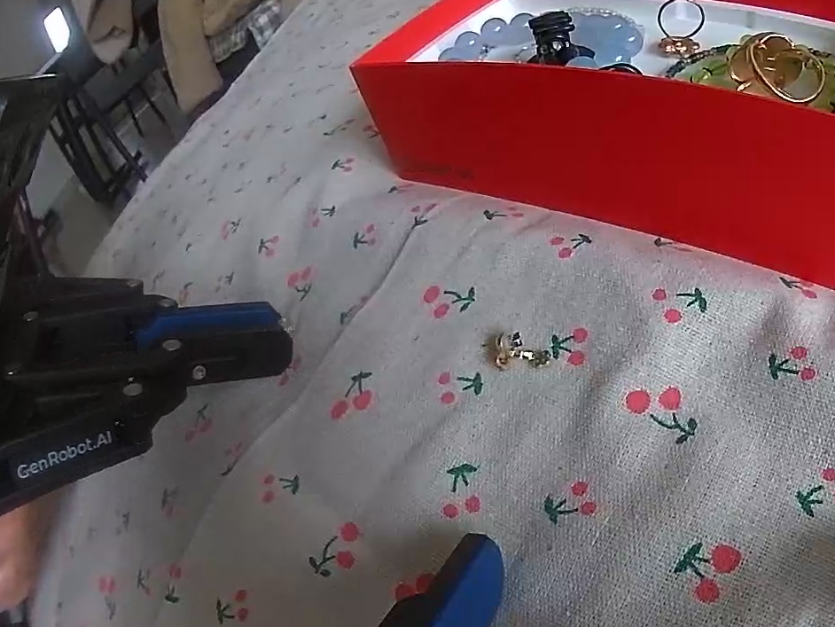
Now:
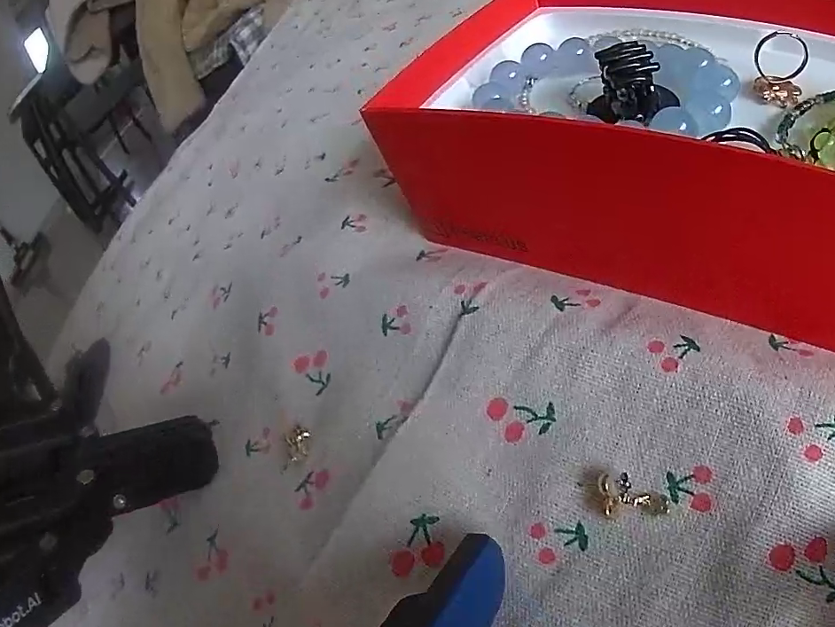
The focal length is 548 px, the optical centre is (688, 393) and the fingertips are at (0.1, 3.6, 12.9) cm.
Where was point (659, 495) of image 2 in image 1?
[543, 350]
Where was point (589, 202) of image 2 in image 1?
[511, 129]
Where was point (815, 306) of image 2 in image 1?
[685, 206]
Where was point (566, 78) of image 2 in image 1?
[517, 46]
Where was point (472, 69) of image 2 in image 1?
[442, 40]
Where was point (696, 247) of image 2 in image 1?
[589, 159]
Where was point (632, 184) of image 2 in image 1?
[539, 110]
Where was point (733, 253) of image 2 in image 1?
[616, 161]
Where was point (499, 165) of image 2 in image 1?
[448, 104]
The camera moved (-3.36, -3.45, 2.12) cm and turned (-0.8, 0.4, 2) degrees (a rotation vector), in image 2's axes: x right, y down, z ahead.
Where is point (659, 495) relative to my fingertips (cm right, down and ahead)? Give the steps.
Same point in image 1: (543, 350)
Lens distortion: small
Without the rotation = (543, 350) rotated by (0.8, -0.4, -2) degrees = (537, 347)
Shift in y = 347 - 495 = -148 px
Pixels from centre = 347 - 393 = -46 px
Depth = (focal length * move down - pixels from centre * move ahead) / shift = (548 * (-3.45) - (-46) * 2.12) / (-148) = (-1890.6 - (-97.52)) / (-148) = -1793.08 / (-148) = 12.1 cm
Right of the camera = (x - centre x) * depth / focal length = (659 - 688) * 12.1 / 548 = -0.6 cm
Down from the camera = (y - centre y) * depth / focal length = (495 - 393) * 12.1 / 548 = 2.3 cm
Offset = (right, down, depth) - fingertips = (-0.6, 2.3, 12.1) - (0.1, 3.6, 12.9) = (-0.7, -1.3, -0.8) cm
Between the fingers? maybe
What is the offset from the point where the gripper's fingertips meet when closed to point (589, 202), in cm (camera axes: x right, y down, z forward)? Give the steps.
Same point in image 1: (511, 129)
Lens distortion: too large to triangulate
Depth ~ 12.1 cm
Right of the camera ~ -2.3 cm
Down from the camera ~ -4.4 cm
Offset = (right, down, depth) - fingertips = (-2.3, -4.4, 12.1) - (0.1, 3.6, 12.9) = (-2.4, -8.0, -0.8) cm
Between the fingers? no
